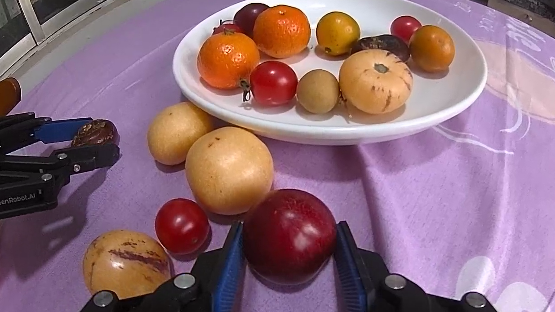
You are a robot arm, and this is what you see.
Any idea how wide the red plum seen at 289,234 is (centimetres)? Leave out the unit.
4.1
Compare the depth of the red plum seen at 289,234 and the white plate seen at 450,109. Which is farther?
white plate
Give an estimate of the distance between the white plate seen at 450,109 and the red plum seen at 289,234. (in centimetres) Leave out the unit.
10.5
